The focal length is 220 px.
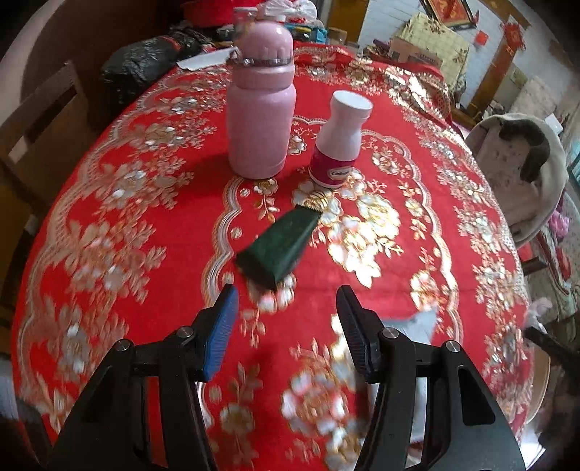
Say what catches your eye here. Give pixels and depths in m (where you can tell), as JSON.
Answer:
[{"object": "magenta label", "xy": [331, 168], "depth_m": 0.227}, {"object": "pink flask", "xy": [261, 109], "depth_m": 0.170}, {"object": "pale garment", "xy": [518, 159]}, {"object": "black bag", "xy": [145, 62]}, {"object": "dark green packet", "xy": [279, 246], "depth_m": 0.182}]

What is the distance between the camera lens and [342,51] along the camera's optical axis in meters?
0.469

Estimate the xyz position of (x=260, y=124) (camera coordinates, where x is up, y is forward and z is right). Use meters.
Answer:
(0.103, 0.186, -0.024)

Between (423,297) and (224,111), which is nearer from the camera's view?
(423,297)

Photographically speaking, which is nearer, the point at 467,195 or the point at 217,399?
the point at 217,399

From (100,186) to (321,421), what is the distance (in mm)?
368

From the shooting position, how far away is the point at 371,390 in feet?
0.494

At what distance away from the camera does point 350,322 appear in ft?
0.313

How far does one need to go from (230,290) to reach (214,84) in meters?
0.466

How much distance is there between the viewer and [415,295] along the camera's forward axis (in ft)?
0.659

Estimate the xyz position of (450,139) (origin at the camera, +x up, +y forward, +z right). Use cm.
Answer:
(25.2, 42.2, 42.1)

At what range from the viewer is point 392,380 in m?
0.054

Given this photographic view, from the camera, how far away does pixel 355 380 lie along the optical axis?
0.155 m

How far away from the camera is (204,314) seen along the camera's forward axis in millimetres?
93

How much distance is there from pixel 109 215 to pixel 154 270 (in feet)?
0.347

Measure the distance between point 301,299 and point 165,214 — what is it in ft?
0.537

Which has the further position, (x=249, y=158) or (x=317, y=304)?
(x=249, y=158)

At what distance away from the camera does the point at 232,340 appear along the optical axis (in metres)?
0.163
